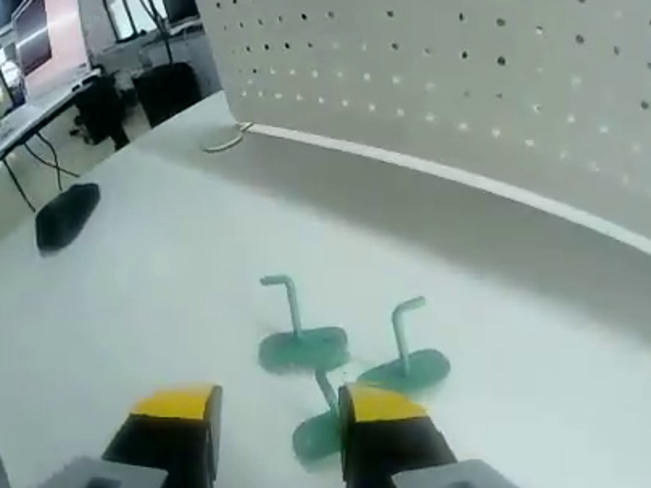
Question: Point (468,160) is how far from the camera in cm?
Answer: 23.6 centimeters

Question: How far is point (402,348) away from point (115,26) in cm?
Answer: 683.5 centimeters

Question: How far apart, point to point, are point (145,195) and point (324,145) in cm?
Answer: 18.6 centimeters

